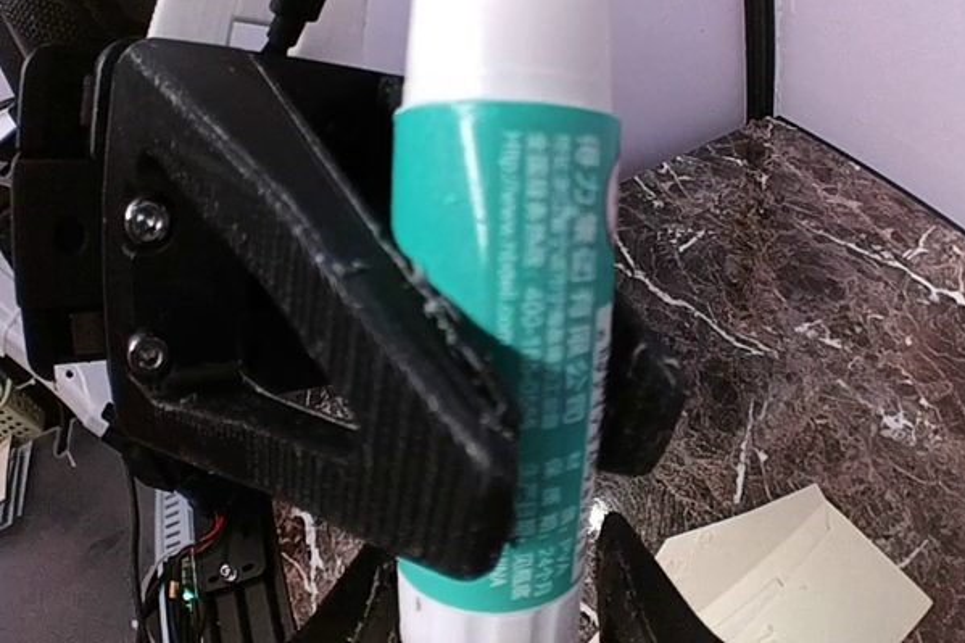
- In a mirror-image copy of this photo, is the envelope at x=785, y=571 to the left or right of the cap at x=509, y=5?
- Left
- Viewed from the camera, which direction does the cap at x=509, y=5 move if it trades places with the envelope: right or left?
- Right
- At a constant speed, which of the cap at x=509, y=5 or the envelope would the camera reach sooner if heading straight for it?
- The cap
